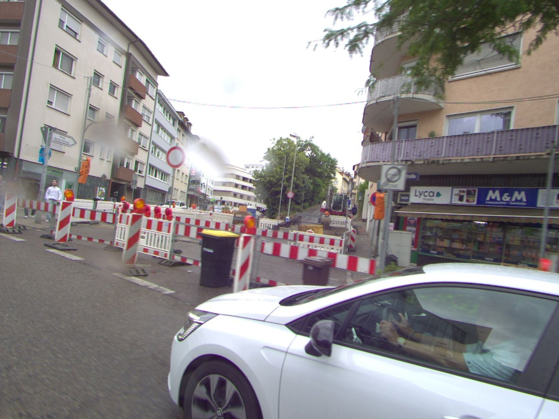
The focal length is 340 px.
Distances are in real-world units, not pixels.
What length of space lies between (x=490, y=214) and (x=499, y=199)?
53.1 inches

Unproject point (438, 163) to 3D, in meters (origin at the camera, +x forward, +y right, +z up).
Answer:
(13.07, 6.05, 1.69)

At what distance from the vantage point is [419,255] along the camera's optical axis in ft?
48.0

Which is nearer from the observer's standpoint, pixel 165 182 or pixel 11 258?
pixel 11 258

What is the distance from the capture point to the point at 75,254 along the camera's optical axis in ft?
28.0

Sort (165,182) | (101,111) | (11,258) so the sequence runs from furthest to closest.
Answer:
(165,182)
(101,111)
(11,258)

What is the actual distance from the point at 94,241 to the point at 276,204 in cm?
3293

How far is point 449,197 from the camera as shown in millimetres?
13898

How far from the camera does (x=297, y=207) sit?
4537cm

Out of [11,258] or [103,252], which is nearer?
[11,258]

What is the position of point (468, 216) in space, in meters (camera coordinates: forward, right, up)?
(12.05, 6.67, -0.24)

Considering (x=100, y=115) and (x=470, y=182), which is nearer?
(x=470, y=182)

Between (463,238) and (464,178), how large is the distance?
9.68ft

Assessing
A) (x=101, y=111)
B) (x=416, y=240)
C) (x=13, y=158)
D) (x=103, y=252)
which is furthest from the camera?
(x=101, y=111)

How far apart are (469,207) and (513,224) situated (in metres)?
1.59

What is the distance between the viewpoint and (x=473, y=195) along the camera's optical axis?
520 inches

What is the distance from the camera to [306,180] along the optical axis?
4096cm

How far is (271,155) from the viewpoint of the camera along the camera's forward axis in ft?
134

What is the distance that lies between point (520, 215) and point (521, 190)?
1.14m

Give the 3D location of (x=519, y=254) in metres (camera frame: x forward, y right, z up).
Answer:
(12.06, 8.52, -1.53)

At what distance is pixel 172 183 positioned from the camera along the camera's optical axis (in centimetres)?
5393

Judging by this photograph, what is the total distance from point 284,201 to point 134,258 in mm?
34829

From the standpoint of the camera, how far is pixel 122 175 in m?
34.4
